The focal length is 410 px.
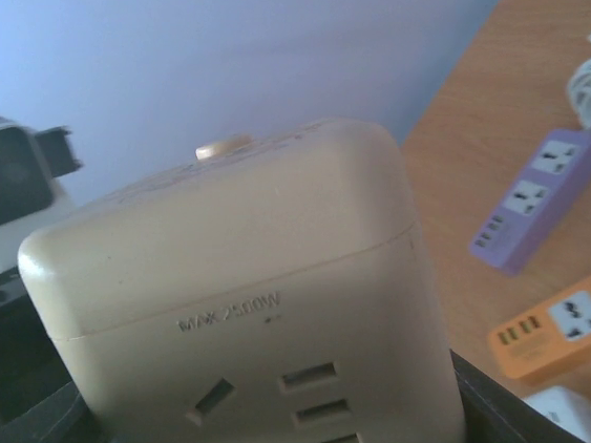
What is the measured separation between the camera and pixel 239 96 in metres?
0.609

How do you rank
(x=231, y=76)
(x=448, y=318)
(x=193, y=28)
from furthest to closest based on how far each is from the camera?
(x=231, y=76)
(x=193, y=28)
(x=448, y=318)

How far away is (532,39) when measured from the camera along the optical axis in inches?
21.77

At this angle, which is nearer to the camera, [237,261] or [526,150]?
[237,261]

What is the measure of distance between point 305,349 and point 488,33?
0.707 m

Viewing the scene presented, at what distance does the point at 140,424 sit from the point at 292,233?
0.040 metres

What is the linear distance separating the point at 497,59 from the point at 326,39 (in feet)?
0.806

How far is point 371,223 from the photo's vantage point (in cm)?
5.5

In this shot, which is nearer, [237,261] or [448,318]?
[237,261]

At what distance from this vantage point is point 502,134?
526 mm

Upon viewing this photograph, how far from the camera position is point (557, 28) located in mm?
528

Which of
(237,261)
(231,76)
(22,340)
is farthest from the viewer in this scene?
(231,76)

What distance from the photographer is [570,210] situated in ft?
1.376

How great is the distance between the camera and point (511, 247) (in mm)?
419

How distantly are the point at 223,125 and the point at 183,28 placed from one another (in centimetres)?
14.1

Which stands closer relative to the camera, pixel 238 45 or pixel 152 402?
pixel 152 402

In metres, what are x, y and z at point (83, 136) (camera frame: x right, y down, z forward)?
(-0.292, -0.116, 0.557)

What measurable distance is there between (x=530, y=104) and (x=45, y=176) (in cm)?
53.4

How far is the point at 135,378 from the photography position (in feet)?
0.198

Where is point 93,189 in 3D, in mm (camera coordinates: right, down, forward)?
(-292, -46, 588)

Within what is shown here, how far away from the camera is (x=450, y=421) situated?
0.224 ft

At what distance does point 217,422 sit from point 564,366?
39.0cm

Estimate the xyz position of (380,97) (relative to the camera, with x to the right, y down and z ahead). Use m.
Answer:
(0.141, -0.206, 0.687)
